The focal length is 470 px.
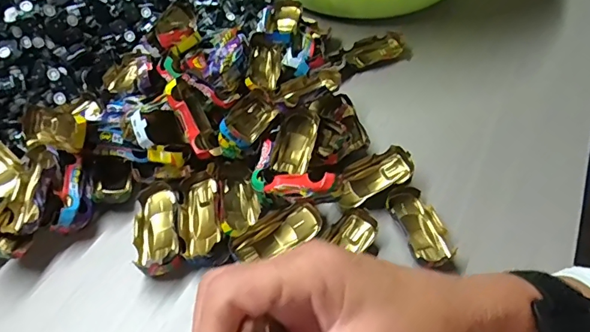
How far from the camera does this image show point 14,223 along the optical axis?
325 millimetres

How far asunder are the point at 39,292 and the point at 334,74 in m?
0.272

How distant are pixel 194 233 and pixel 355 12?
0.968ft

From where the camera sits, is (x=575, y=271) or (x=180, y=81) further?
(x=180, y=81)

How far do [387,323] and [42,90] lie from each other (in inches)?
13.78

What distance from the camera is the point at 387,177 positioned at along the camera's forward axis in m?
0.359

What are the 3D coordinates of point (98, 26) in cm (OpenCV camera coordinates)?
(-18.3, -13.0, 43.5)

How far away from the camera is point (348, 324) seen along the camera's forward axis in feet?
0.609

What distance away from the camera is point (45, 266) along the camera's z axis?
32.5 centimetres

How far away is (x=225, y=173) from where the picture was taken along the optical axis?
14.35 inches

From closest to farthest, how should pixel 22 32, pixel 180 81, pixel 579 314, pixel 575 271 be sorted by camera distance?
pixel 579 314
pixel 575 271
pixel 180 81
pixel 22 32

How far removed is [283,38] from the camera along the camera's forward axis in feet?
1.330

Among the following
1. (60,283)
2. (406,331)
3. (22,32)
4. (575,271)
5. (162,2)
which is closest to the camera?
(406,331)

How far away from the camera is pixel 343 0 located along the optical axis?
1.560ft

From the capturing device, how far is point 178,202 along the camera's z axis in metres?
0.342

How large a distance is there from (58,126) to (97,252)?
4.32 inches

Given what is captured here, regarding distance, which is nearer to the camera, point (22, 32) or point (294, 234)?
point (294, 234)

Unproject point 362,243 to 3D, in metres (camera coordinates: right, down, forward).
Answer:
(0.047, 0.054, 0.328)

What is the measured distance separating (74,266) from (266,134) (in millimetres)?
166

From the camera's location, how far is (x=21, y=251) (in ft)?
1.011

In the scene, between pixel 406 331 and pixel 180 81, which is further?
pixel 180 81

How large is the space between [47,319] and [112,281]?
0.043m

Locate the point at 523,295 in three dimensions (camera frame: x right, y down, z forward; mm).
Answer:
(108, 61, 221)
